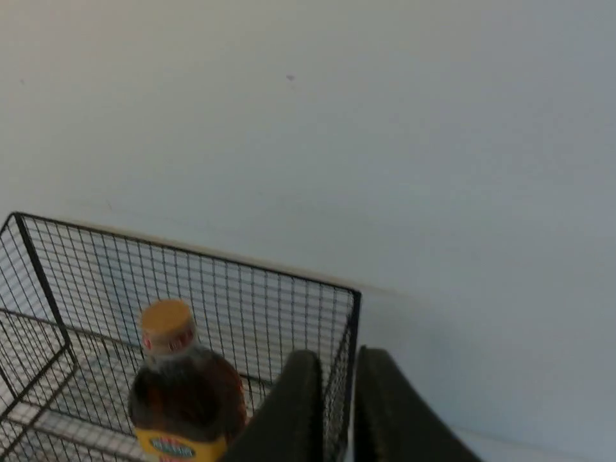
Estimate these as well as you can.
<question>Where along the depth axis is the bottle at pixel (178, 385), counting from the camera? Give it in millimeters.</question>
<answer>412</answer>
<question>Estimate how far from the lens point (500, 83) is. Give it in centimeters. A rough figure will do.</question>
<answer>39</answer>
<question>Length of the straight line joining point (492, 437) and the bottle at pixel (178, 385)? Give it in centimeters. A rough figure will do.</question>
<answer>40</answer>
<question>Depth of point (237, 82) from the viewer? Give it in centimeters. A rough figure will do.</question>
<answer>45</answer>
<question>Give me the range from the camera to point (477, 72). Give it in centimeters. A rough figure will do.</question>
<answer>39</answer>
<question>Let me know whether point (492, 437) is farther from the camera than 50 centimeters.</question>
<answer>Yes.</answer>
